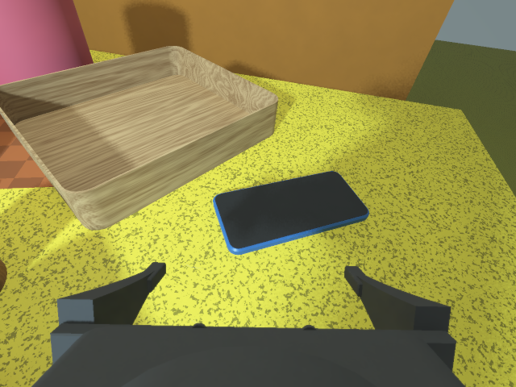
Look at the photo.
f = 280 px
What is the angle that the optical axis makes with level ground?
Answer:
46 deg
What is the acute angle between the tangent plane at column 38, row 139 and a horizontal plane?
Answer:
0 deg
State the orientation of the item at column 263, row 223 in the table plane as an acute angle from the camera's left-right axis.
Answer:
20 deg
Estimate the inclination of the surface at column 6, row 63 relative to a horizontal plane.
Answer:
89 deg
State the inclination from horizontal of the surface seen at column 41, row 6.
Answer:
89 deg
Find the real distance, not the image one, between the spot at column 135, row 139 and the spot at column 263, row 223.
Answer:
19.2 centimetres
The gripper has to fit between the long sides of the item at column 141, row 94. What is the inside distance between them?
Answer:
21.6 centimetres
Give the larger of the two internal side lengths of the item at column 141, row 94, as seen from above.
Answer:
24.0 centimetres
